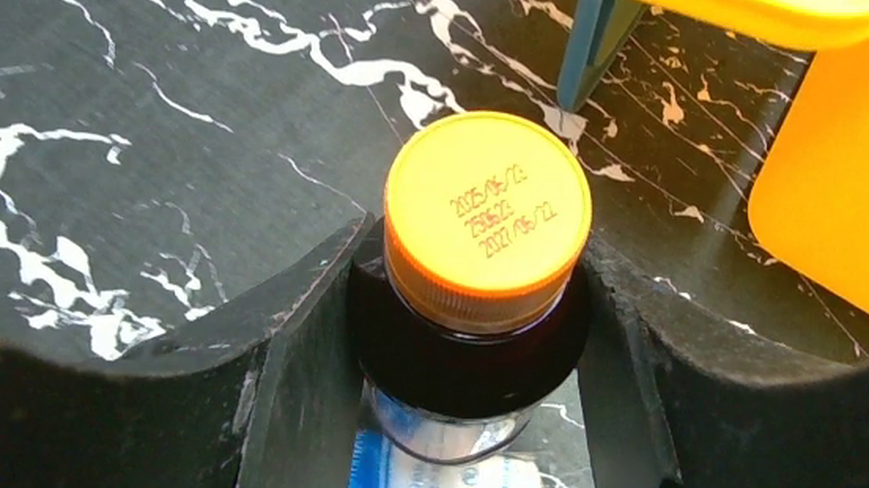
The true width of the orange cap at column 487, row 195 is 0.03 m.
The camera sees the orange cap at column 487, row 195 at a depth of 0.08 m.
